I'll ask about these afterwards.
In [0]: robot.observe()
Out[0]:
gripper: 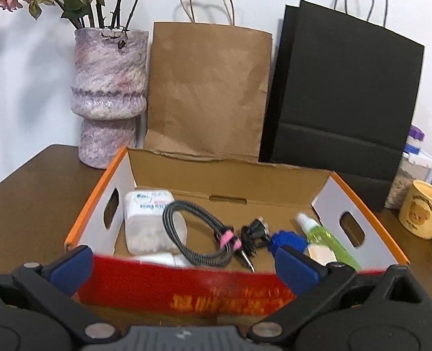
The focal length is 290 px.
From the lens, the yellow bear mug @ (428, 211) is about 0.41 m away.
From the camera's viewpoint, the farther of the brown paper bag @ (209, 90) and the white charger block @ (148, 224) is the brown paper bag.
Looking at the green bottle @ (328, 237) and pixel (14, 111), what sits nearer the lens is the green bottle @ (328, 237).
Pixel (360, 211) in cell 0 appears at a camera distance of 0.35 m.
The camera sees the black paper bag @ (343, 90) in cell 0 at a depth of 0.41 m.
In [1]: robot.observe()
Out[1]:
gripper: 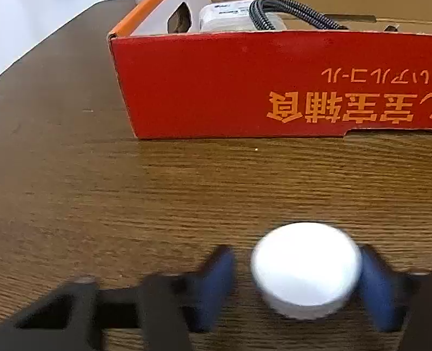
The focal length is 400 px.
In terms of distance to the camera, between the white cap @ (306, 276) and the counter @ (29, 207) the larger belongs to the counter.
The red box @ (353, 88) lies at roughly 0.21 m from the camera.
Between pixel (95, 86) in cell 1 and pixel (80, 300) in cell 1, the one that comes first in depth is pixel (80, 300) in cell 1.
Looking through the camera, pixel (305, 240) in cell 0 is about 0.35 m away.
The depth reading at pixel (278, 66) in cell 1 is 0.21 m.
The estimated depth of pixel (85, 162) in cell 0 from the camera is 0.47 m.
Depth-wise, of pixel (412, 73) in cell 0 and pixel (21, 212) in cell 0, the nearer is pixel (21, 212) in cell 0.
